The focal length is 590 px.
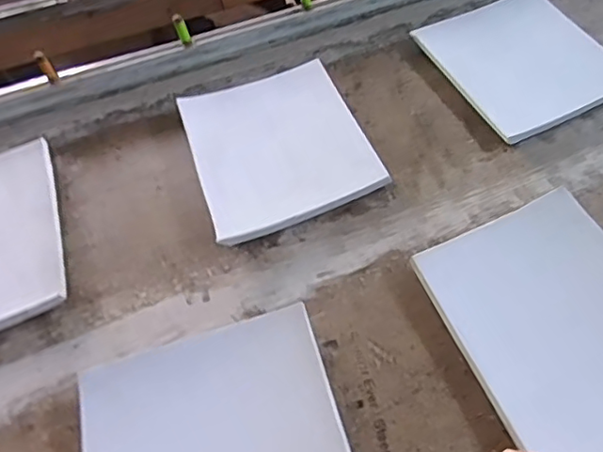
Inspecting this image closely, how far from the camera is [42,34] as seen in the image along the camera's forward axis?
1.228m

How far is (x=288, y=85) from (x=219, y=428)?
0.480m

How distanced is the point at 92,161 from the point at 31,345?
261 millimetres

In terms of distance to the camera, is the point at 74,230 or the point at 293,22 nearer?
the point at 74,230

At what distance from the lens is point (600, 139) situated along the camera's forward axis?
0.681 m

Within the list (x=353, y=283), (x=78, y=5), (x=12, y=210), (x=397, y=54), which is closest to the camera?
(x=353, y=283)

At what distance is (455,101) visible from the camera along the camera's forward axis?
767 mm

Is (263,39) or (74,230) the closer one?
(74,230)

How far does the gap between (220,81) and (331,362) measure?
1.633 ft

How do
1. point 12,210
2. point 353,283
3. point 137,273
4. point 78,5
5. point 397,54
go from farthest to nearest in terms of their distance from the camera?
1. point 78,5
2. point 397,54
3. point 12,210
4. point 137,273
5. point 353,283

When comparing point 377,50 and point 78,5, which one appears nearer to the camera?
point 377,50

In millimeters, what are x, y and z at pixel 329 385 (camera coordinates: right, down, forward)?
(30, 146, 548)

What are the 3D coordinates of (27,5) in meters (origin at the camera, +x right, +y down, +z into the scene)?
(-0.494, -0.415, 1.196)

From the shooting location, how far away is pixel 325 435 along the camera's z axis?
51.5cm

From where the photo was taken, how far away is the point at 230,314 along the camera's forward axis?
2.085 ft

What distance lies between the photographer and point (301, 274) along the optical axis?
25.57 inches

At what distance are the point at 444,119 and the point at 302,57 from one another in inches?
10.39

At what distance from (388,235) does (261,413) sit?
235 mm

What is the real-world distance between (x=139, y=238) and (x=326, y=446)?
340 mm

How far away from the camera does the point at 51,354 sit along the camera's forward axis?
648mm

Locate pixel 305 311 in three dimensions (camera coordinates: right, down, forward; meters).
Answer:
(0.008, 0.085, 0.599)

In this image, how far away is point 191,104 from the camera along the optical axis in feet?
2.782

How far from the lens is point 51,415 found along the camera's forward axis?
0.603 m
